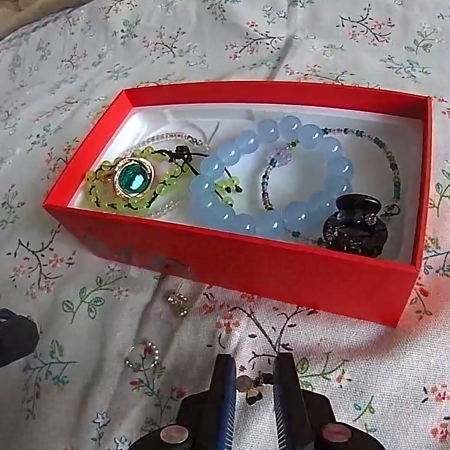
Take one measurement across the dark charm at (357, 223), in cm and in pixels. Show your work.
Physical size ≈ 2.2 cm
Edges: (328, 218), (387, 229)
Apparent size = sqrt((387 - 328)^2 + (229 - 218)^2) = 60 px
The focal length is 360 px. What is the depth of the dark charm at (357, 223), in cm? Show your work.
Depth = focal length * physical size / apparent size = 360 * 2.2 / 60 = 13.2 cm
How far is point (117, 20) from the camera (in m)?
0.35
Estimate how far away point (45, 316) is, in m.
0.19
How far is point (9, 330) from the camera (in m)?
0.13
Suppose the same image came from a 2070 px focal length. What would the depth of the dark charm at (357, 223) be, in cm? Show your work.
Depth = focal length * physical size / apparent size = 2070 * 2.2 / 60 = 75.9 cm
